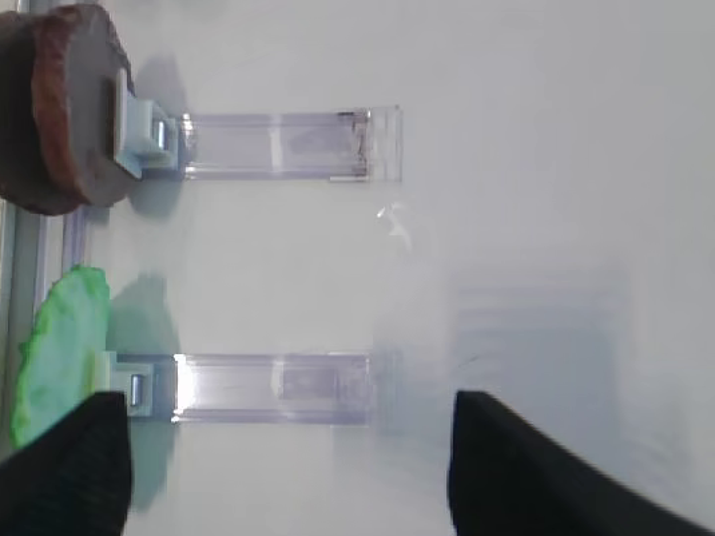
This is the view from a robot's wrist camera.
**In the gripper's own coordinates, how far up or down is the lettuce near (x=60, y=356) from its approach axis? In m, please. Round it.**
You'd move 0.05m down.

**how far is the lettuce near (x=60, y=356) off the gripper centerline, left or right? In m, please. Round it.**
That's 0.09m left.

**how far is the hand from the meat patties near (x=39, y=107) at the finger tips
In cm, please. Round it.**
approx 20cm

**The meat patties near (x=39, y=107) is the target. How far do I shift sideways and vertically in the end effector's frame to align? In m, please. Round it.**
Move the gripper 0.10m left and 0.04m up.

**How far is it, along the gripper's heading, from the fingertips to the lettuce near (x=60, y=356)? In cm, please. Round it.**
13cm forward.

